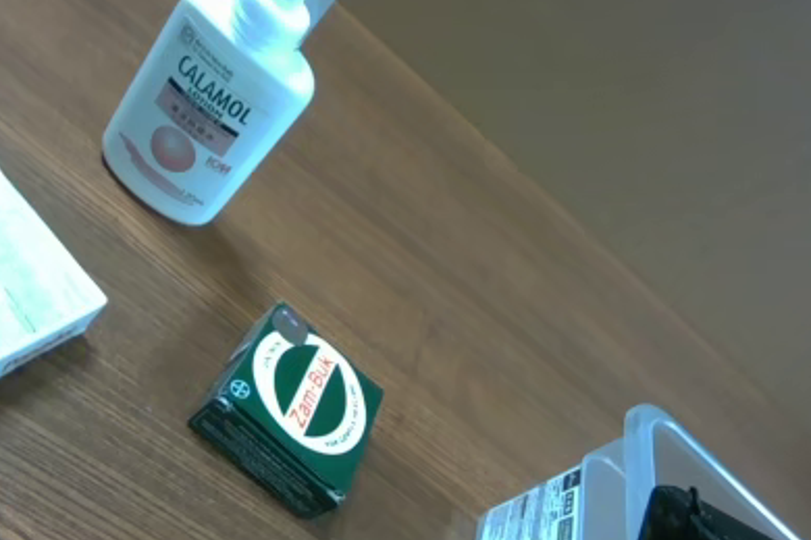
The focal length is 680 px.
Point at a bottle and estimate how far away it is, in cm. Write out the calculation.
Pixel: (219, 94)
Edge pixels: (168, 23), (306, 104)
Size in the image = sqrt((306 - 168)**2 + (104 - 23)**2) = 160 px
Physical size ~ 6.1 cm
Distance = focal length * physical size / size in the image = 680 * 6.1 / 160 = 25.9 cm
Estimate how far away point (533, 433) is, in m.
0.39
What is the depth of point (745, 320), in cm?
64.5
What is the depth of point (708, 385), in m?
0.60
